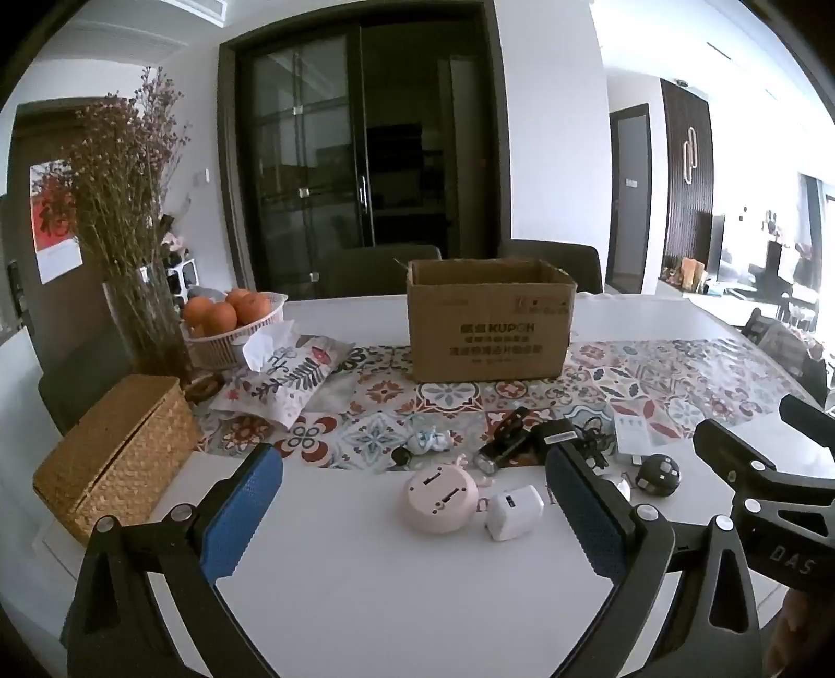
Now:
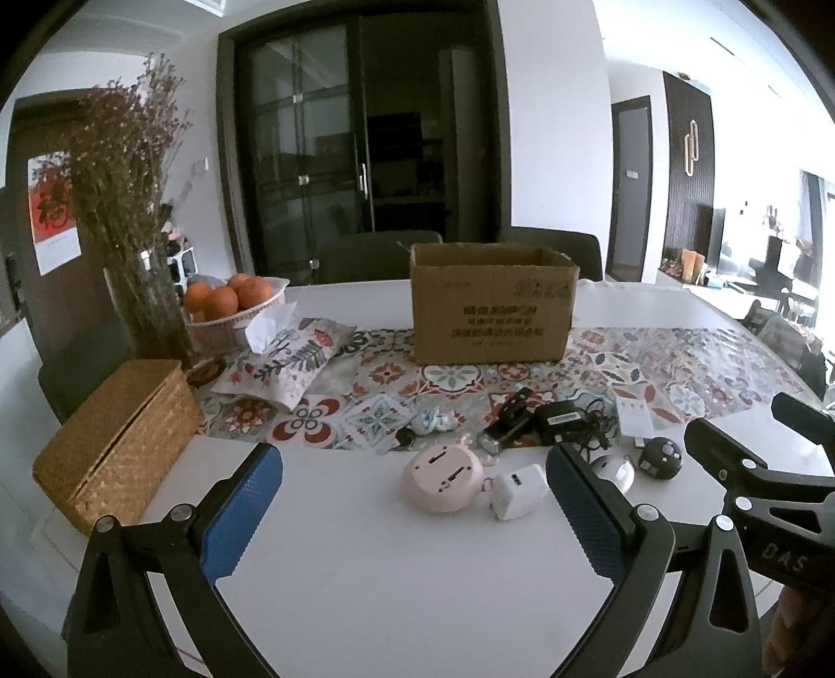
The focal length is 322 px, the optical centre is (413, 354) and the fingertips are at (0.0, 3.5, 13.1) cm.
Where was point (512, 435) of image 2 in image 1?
[508, 454]
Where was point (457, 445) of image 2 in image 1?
[453, 466]
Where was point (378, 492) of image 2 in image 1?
[374, 510]
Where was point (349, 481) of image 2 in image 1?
[346, 498]
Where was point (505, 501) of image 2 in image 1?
[499, 523]
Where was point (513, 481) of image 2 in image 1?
[507, 503]
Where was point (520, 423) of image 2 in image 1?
[516, 442]
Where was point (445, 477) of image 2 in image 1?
[440, 498]
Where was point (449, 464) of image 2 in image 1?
[443, 485]
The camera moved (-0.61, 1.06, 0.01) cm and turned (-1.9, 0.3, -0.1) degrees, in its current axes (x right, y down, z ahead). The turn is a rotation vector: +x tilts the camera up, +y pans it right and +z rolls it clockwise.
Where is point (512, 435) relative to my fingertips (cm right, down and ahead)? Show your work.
Same point in image 1: (508, 454)
Lens distortion: small
Corrected for the turn = (508, 454) rotated by (1.9, -0.3, 0.1) degrees = (505, 442)
Parallax in x = 505 - 512 = -7 px, too small to triangulate
Depth ~ 32.7 cm
Right of the camera ~ 10.6 cm
Down from the camera ~ 8.7 cm
From the fingertips = (right, down, depth) - fingertips = (10.6, 8.7, 32.7) - (0.0, 3.5, 13.1) = (10.6, 5.2, 19.6) cm
Would closing now pinch that exact spot? no
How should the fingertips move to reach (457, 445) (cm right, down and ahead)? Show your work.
Same point in image 1: (453, 466)
Lens distortion: small
Corrected for the turn = (453, 466) rotated by (1.9, -0.3, 0.1) degrees = (451, 454)
Parallax in y = 454 - 445 = 9 px, too small to triangulate
Depth ~ 29.6 cm
Right of the camera ~ 4.2 cm
Down from the camera ~ 8.7 cm
From the fingertips = (right, down, depth) - fingertips = (4.2, 8.7, 29.6) - (0.0, 3.5, 13.1) = (4.2, 5.2, 16.5) cm
Would closing now pinch that exact spot? no
